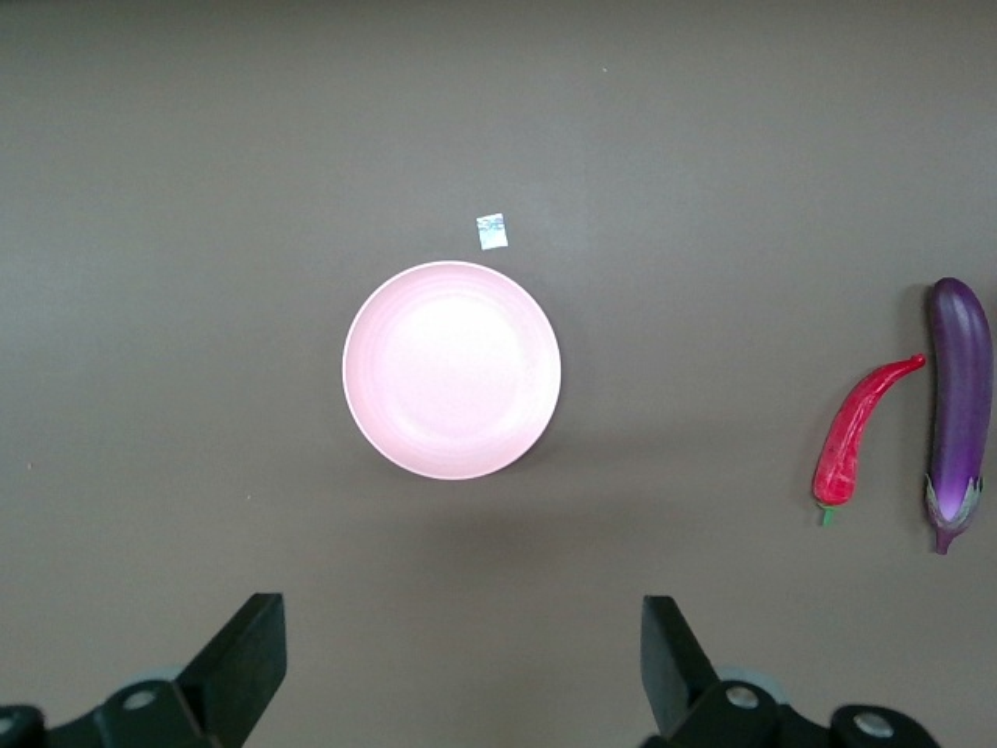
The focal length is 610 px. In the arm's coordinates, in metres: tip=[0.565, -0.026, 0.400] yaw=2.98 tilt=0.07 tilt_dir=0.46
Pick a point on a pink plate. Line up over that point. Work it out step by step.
Pink plate: pixel (452, 370)
Where the gripper would land: (516, 392)
Offset right in the picture: about -0.059 m
Offset up in the picture: about 0.021 m
Picture right, in the arm's axes = (cos(yaw), sin(yaw)) = (cos(2.98), sin(2.98)) = (-0.987, 0.161)
Picture up, in the arm's axes = (-sin(yaw), cos(yaw)) = (-0.161, -0.987)
Move = offset right * picture right + offset up * picture up = -0.059 * (-0.987, 0.161) + 0.021 * (-0.161, -0.987) = (0.055, -0.030) m
New position = tip + move = (0.565, -0.026) + (0.055, -0.030) = (0.620, -0.056) m
Distance to move = sqrt(0.055^2 + (-0.030)^2) = 0.063 m
Lined up to begin with (within 0.02 m)? 0.063 >= 0.02, so no
